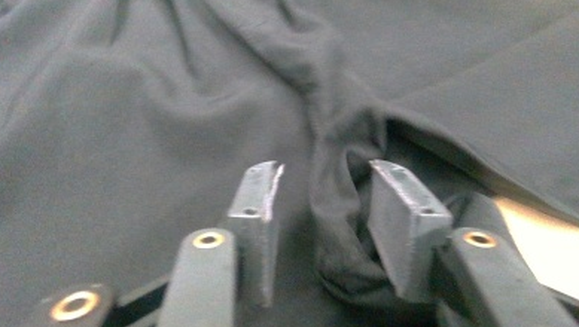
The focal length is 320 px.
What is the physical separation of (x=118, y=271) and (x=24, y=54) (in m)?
0.165

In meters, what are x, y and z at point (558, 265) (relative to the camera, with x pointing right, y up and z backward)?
(0.105, -0.040, -0.123)

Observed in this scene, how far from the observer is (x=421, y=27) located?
210 mm

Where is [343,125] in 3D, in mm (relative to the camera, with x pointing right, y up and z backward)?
(25, 18, -152)

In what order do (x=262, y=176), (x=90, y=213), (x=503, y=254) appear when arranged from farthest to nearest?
(x=90, y=213), (x=262, y=176), (x=503, y=254)

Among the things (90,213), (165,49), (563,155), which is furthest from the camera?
(165,49)

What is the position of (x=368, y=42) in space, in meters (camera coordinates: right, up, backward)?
(0.049, 0.076, -0.201)

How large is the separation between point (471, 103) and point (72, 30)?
23.4 cm

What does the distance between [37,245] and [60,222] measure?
0.011 m

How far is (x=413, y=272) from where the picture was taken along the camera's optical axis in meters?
0.077

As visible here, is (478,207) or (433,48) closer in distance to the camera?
(478,207)

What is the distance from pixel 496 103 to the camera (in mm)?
176

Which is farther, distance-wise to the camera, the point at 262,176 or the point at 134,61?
the point at 134,61

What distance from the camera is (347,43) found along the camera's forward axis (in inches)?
7.85

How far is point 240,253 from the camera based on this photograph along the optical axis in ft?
0.250

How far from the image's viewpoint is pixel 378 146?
14.9 cm

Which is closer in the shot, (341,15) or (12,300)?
(12,300)

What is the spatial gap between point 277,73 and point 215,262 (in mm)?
138

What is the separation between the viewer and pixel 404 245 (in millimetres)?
79

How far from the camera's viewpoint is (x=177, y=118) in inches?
6.44

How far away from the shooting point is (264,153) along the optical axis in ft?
0.504

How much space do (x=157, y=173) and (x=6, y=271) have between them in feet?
0.202
